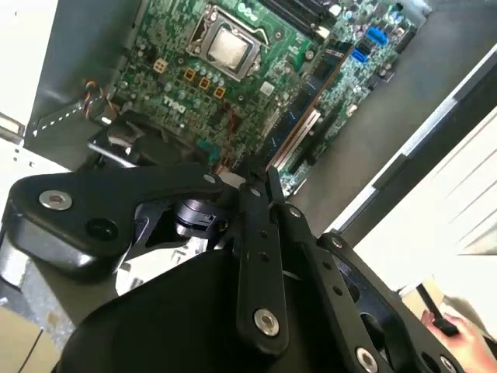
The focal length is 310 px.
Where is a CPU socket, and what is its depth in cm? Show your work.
Position in the image: (223, 42)
Endpoints: (196, 27), (259, 60)
Size in the image = √((259 - 196)² + (60 - 27)²) = 71 px
True size ≈ 7.2 cm
Depth = focal length × true size / size in the image = 310 × 7.2 / 71 = 31.4 cm
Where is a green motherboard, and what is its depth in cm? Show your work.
Position in the image: (216, 93)
Endpoints: (139, 25), (356, 106)
Size in the image = √((356 - 139)² + (106 - 25)²) = 232 px
True size ≈ 24.9 cm
Depth = focal length × true size / size in the image = 310 × 24.9 / 232 = 33.3 cm
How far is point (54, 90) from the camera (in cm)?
22.8
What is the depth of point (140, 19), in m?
0.313
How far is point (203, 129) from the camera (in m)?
0.367
